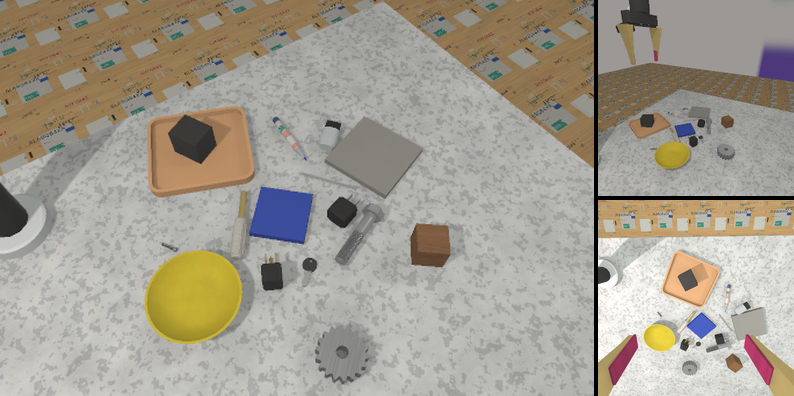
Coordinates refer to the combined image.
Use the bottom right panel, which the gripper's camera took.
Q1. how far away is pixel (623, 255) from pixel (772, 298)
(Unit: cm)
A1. 49.0

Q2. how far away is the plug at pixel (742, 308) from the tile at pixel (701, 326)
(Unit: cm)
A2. 14.8

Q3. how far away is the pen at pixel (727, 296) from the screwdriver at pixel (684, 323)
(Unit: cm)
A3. 16.9

